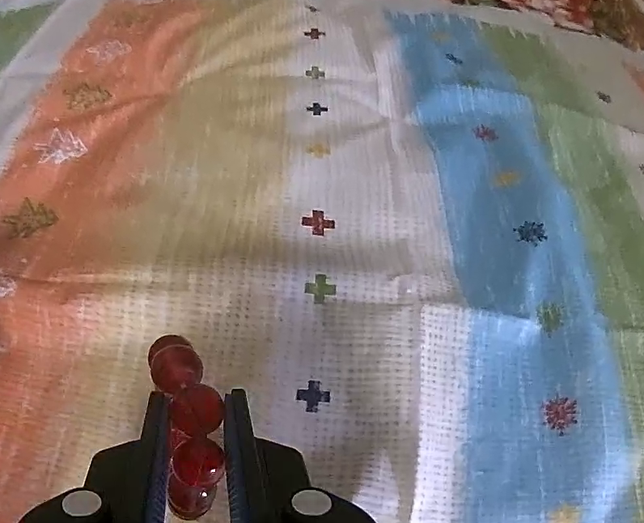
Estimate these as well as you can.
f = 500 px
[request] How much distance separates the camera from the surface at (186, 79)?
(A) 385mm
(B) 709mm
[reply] A
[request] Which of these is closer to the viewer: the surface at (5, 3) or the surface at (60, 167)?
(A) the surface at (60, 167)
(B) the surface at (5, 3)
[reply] A
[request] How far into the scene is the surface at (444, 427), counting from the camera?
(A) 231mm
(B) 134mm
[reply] A
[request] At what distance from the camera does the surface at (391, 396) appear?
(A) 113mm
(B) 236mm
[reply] B
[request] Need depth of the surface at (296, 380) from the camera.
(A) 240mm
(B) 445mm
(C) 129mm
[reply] A
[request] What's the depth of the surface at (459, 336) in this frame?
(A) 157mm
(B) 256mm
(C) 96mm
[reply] B
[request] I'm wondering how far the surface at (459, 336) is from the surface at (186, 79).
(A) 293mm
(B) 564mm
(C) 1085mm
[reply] A
